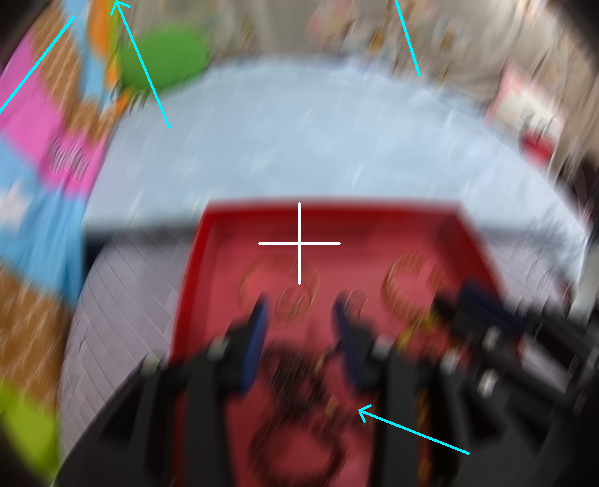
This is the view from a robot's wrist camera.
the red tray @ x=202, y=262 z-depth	16 centimeters.
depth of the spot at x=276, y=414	12 centimeters.
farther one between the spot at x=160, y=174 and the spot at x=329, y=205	The spot at x=160, y=174.
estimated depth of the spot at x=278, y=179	22 centimeters.
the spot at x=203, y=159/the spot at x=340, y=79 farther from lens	The spot at x=340, y=79.
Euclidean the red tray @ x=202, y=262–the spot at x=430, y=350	19 centimeters.
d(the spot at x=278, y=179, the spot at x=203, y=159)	10 centimeters.
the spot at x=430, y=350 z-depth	15 centimeters.
